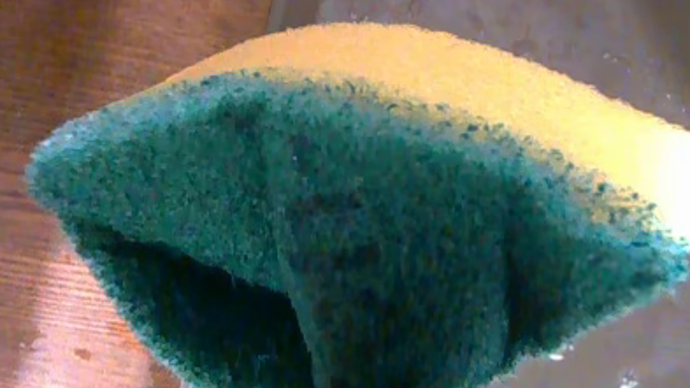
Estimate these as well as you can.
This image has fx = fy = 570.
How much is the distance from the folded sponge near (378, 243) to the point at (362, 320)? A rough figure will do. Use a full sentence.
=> Going straight from the folded sponge near (378, 243) to the point at (362, 320) covers 1 centimeter.
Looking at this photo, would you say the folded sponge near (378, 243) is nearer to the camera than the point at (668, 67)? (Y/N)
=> Y
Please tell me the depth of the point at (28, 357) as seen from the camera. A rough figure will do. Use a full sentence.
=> The point at (28, 357) is at a depth of 20 centimeters.
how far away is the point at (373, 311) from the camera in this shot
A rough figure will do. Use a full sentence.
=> Looking through the camera, the point at (373, 311) is about 6 centimeters away.
